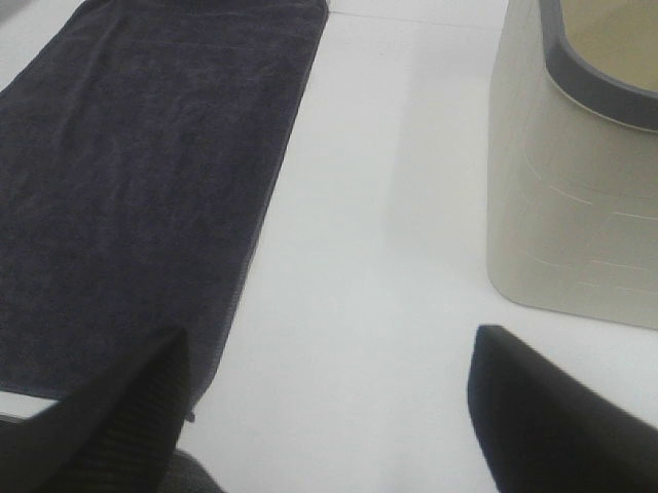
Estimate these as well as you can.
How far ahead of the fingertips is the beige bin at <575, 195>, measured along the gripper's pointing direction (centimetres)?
18.3
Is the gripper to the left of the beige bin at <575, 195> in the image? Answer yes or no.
Yes.
